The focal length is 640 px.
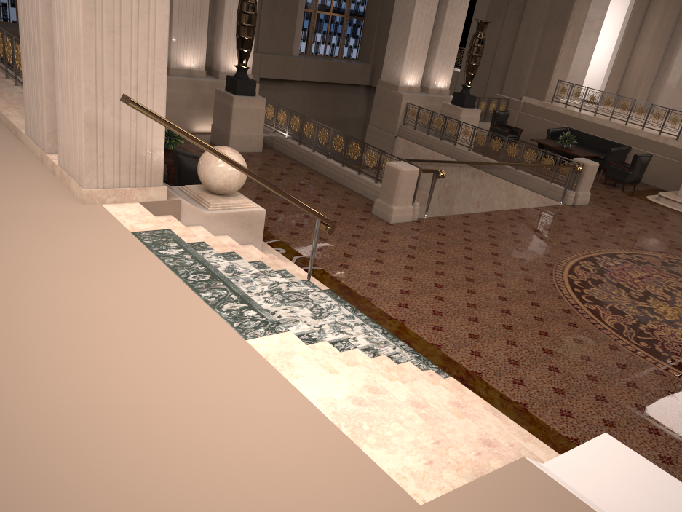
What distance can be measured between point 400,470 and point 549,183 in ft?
35.7

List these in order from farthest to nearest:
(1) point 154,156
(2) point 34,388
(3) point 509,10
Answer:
(3) point 509,10, (1) point 154,156, (2) point 34,388

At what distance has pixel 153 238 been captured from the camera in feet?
16.7

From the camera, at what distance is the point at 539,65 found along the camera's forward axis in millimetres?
18407

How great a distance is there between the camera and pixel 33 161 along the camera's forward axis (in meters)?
6.35

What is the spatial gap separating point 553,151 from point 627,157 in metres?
1.75

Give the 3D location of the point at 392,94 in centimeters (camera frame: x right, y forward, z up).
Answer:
(124, 1594, 383)

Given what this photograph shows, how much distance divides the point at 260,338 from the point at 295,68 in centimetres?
1867

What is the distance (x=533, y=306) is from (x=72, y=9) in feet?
18.3

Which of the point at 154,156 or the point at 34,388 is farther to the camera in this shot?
the point at 154,156

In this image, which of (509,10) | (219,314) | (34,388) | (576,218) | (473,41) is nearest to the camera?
(34,388)

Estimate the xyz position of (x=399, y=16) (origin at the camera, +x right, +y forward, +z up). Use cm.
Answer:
(137, 1563, 549)

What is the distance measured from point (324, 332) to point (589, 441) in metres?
1.95

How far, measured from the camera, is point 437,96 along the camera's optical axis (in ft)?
53.7

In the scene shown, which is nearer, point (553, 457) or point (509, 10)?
point (553, 457)

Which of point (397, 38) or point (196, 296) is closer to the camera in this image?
point (196, 296)

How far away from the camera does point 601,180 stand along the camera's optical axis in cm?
1528

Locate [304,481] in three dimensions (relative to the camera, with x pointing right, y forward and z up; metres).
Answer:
(-0.16, 2.80, -1.02)

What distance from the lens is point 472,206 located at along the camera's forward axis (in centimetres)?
1433

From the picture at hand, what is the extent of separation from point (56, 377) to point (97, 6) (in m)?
3.11

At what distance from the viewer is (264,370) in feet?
11.8

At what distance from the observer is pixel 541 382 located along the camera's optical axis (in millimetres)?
5971

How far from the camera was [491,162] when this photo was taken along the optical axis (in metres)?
13.6
